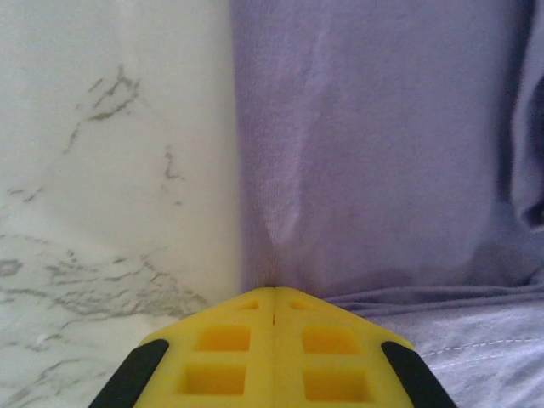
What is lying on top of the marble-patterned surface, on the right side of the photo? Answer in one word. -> Cloth
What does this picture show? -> A yellow gripper is held closed at the edge of a purple cloth on a white marble-patterned surface.
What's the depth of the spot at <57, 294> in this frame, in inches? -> 3.0 inches
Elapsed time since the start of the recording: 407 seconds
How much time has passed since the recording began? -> 407 seconds
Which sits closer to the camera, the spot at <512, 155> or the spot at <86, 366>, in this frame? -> the spot at <86, 366>
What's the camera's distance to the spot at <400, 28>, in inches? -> 3.6 inches
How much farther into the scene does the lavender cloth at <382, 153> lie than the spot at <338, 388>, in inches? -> 1.4 inches
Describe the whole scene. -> A purple fabric item with folds and a stitched seam lies on a white surface with grey marble-like veins. A yellow gripper with black edges reaches in from the bottom of the view. The left side of the surface is uncovered.
